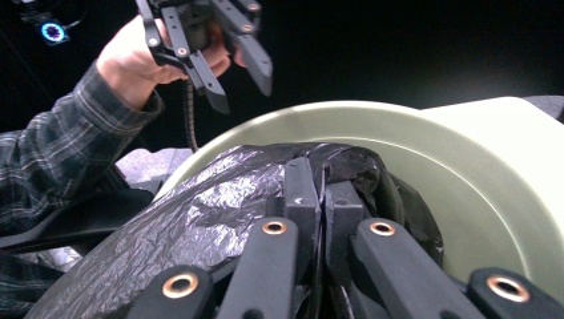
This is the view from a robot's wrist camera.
How much distance lies between point (184, 215) and point (330, 72), point to point?
A: 44 inches
B: 24 inches

A: 44 inches

How much distance lies between point (351, 186) and point (290, 20), point to point?
A: 41 inches
B: 74 inches
C: 23 inches
D: 133 inches

A: 41 inches

How much distance lies between point (421, 193) and point (162, 126), point to point?
A: 126 inches
B: 31 inches
C: 50 inches
D: 79 inches

C: 50 inches

how far away is point (184, 215) from the camera in this shot
A: 4 inches
B: 15 inches
C: 8 inches

A: 4 inches

For this image, determine the depth of point (162, 126).
A: 51 inches
B: 35 inches

A: 51 inches

Which has more distance from the camera: point (351, 186) or point (330, 72)?
A: point (351, 186)
B: point (330, 72)

B: point (330, 72)

Which of these two is further from the camera: point (421, 193), point (290, 20)?
A: point (421, 193)
B: point (290, 20)

B: point (290, 20)

Let me know the depth of point (132, 88).
A: 12 inches
B: 25 inches

A: 12 inches

